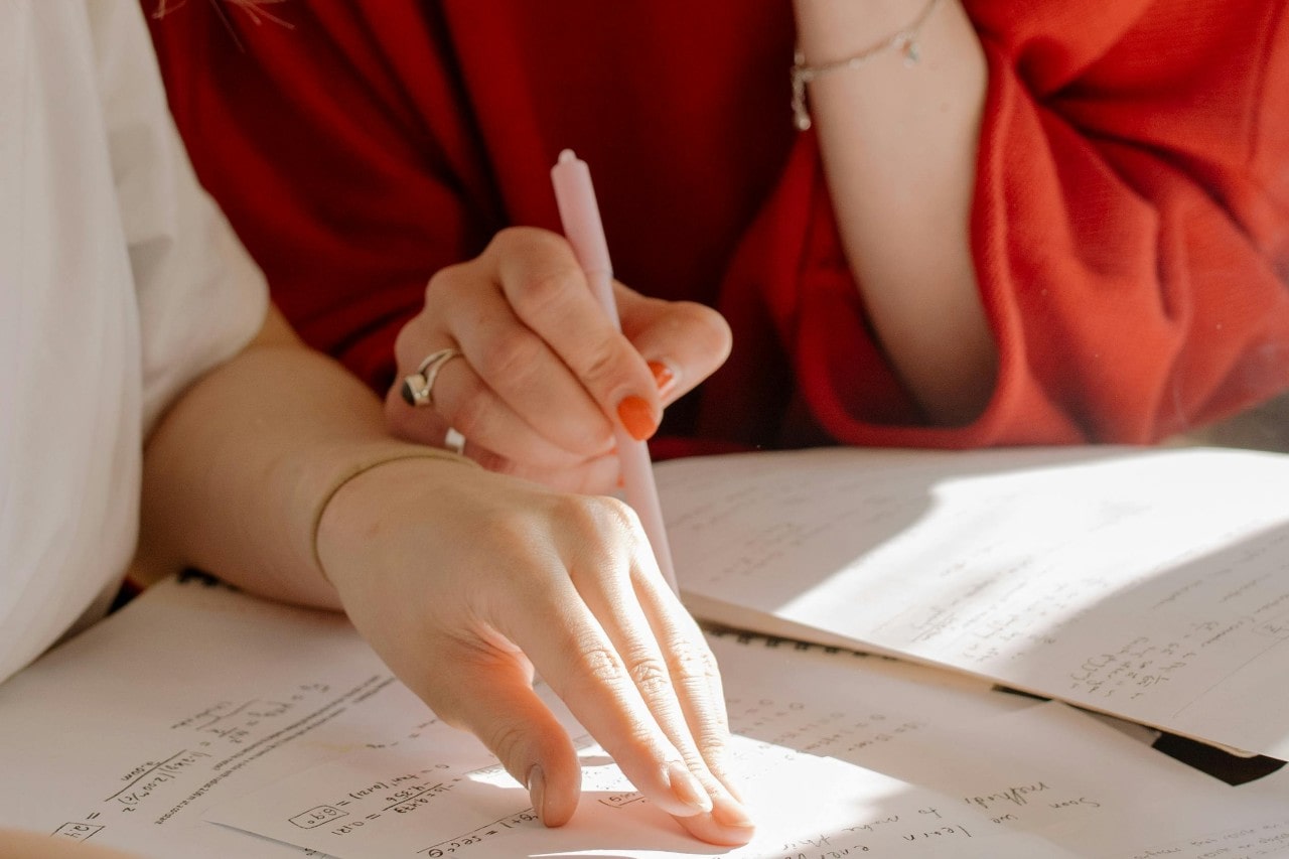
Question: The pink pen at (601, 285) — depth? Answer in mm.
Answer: 595 millimeters

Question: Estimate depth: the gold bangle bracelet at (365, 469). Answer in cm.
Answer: 56.7 centimeters

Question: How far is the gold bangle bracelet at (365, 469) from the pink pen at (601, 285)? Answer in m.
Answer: 0.094 meters

